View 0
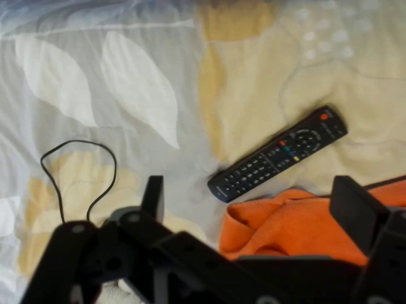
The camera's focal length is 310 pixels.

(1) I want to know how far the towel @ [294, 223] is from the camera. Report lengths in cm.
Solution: 46.7 cm
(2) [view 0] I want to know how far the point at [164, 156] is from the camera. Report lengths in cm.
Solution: 50.0 cm
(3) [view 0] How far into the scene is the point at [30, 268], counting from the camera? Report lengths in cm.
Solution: 67.0 cm
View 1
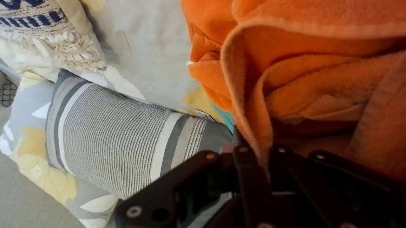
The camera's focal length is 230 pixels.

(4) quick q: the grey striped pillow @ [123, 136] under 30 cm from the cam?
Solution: No
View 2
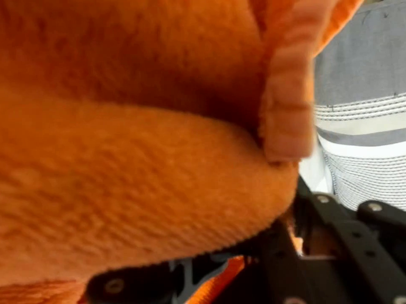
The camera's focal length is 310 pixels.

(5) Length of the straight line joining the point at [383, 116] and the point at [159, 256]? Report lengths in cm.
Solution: 32.7 cm
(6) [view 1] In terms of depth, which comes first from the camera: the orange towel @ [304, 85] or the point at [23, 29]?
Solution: The orange towel @ [304, 85]
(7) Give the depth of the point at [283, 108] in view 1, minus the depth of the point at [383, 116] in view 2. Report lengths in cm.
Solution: -16.6 cm
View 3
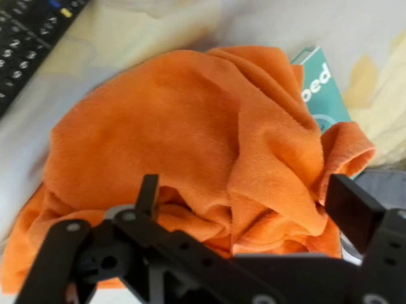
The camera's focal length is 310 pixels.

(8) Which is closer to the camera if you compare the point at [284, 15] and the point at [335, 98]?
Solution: The point at [284, 15]
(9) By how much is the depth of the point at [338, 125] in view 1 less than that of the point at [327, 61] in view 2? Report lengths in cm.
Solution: 16.8 cm
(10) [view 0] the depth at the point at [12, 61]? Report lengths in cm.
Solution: 49.8 cm
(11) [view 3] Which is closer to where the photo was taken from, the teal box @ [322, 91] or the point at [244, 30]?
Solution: The point at [244, 30]
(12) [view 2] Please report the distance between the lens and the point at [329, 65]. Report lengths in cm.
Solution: 32.7 cm
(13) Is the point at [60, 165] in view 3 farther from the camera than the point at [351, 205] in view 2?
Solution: No
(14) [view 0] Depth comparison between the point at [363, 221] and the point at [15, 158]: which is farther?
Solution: The point at [15, 158]
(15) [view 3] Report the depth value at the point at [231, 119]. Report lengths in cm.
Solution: 26.3 cm
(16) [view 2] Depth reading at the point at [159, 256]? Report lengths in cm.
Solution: 7.1 cm
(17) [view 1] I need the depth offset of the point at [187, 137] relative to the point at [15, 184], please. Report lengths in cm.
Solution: -45.7 cm
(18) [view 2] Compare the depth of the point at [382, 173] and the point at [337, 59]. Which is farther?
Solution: The point at [382, 173]
